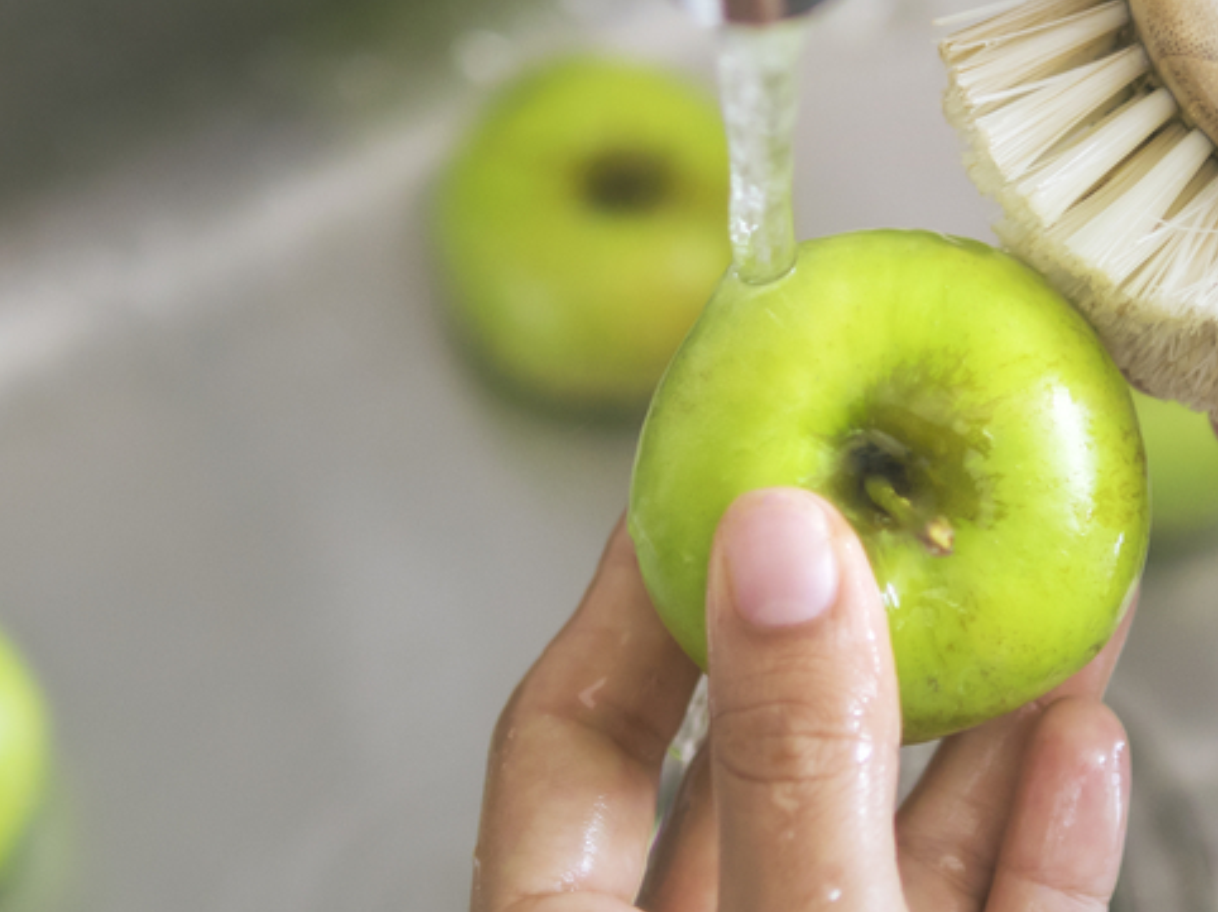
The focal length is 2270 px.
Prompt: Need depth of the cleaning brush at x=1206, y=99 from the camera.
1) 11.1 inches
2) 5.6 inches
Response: 1)

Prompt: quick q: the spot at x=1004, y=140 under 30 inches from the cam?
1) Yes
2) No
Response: 1)

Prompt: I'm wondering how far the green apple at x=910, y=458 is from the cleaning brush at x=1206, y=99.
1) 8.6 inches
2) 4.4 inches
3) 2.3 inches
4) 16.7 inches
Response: 3)

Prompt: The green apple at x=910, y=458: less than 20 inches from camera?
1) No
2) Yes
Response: 2)

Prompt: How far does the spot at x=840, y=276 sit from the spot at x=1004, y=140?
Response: 1.1 inches

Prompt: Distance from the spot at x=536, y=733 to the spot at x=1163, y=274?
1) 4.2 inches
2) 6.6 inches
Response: 1)

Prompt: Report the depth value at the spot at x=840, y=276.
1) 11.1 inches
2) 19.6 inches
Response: 1)

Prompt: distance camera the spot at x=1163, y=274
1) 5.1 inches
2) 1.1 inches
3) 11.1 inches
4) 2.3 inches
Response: 3)

